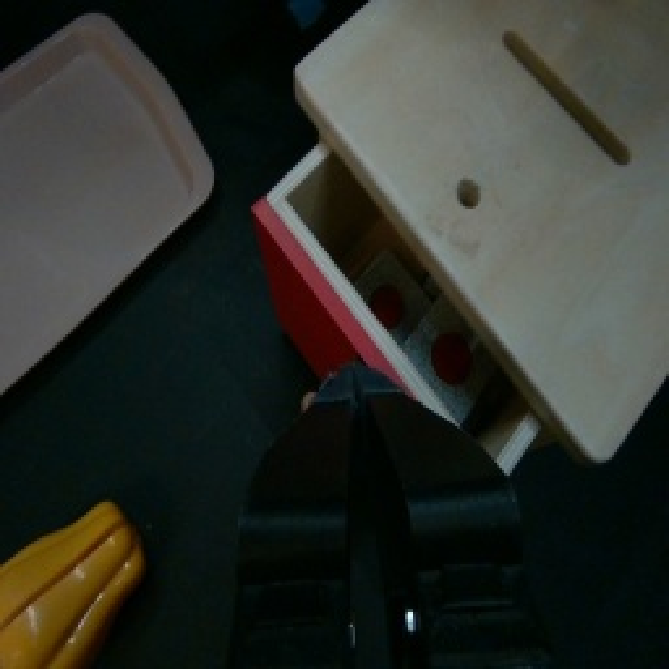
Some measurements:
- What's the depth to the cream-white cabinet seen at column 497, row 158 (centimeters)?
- 15.5 centimeters
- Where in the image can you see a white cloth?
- no white cloth visible
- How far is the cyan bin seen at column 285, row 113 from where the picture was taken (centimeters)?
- not found
